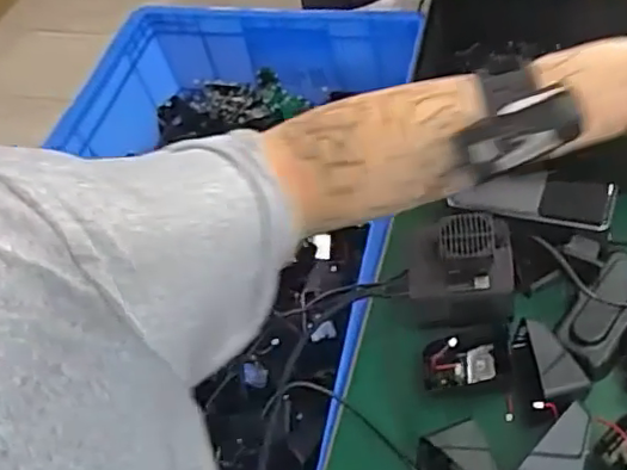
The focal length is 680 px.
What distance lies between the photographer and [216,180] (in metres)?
0.343

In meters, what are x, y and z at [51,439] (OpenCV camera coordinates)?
(-0.078, 0.065, 0.231)

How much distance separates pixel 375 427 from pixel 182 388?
0.197 m

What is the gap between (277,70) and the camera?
951 millimetres

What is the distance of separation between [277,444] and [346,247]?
0.763 feet

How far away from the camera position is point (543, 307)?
512 millimetres

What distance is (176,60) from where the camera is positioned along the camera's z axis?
0.970 metres

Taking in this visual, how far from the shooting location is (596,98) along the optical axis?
15.67 inches

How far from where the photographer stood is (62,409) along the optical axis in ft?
0.782

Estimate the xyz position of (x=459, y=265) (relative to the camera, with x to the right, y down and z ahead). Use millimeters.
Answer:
(111, 23, 488)

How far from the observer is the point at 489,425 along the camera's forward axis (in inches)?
17.84

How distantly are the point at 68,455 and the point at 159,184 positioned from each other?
119 mm

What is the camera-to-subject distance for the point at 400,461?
450 mm

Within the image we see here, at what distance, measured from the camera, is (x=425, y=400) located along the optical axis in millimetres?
469

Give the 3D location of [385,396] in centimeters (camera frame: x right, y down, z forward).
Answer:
(5.5, 11.8, 48.3)

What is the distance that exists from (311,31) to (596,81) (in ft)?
1.867
